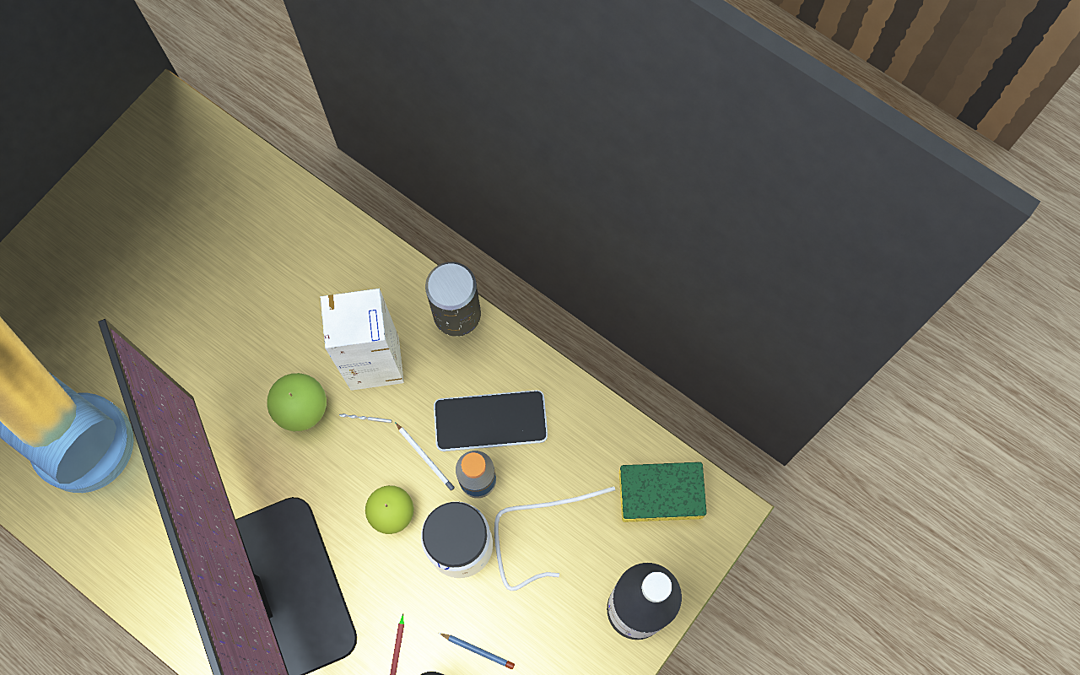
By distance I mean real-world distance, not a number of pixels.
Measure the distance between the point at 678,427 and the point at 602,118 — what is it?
900mm

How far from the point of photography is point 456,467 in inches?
59.62

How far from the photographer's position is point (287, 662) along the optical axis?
1508 millimetres

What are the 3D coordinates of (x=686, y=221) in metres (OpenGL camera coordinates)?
(0.201, 0.160, -1.645)

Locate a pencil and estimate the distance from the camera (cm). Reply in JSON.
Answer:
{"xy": [425, 457], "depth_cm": 158.9}

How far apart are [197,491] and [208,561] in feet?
0.349

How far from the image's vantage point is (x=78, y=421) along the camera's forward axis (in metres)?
1.460

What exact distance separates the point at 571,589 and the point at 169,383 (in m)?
0.565

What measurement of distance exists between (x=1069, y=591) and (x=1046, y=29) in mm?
1023

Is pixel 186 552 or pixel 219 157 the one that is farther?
pixel 219 157

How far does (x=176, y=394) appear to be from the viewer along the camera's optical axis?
1.428m

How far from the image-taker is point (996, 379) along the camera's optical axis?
233.0cm

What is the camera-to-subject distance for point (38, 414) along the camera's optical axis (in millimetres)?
1371

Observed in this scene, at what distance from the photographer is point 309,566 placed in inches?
60.78

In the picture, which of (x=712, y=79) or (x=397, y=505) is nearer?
(x=712, y=79)

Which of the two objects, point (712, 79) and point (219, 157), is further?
point (219, 157)

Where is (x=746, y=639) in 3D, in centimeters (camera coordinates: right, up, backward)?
(37.7, -55.1, -218.7)

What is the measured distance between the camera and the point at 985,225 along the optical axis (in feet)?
3.889
